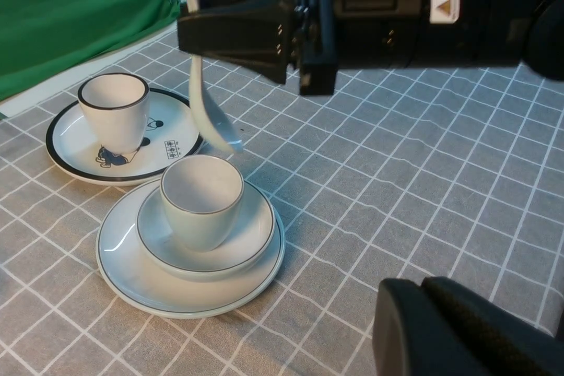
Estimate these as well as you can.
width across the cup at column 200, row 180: 6.8 centimetres.
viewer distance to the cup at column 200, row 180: 43.5 centimetres.
